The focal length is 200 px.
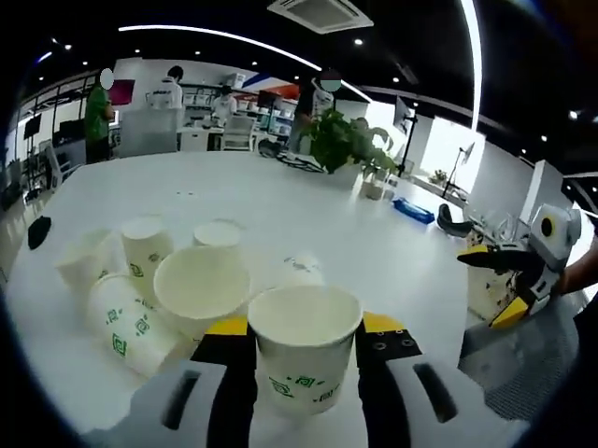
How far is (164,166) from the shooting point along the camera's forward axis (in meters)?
0.60

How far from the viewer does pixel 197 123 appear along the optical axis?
3.52 meters

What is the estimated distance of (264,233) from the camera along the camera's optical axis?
1.167ft

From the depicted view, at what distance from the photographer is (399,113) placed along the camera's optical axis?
1.67 m

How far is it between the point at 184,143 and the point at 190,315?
8.955 ft

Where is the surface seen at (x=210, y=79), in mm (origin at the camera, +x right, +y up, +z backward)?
(-2213, 3438, -3364)

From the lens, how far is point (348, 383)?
145mm

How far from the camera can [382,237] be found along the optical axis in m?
0.45

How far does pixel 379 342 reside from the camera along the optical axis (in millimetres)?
72

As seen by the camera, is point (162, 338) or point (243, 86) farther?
point (243, 86)

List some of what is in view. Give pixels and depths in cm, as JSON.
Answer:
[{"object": "paper cup", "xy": [304, 359], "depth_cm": 7.4}, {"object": "upright empty cup", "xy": [201, 287], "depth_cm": 12.5}, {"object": "potted plant", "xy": [344, 139], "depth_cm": 62.8}]

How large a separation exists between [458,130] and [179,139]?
5.96 meters

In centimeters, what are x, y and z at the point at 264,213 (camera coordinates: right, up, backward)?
(-8.7, 2.6, -43.1)

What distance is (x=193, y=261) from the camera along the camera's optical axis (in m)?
0.14

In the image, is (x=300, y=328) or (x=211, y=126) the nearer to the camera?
(x=300, y=328)

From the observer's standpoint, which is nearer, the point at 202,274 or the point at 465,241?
the point at 202,274

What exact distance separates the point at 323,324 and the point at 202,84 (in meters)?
5.12

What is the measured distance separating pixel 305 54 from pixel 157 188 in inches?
184.11
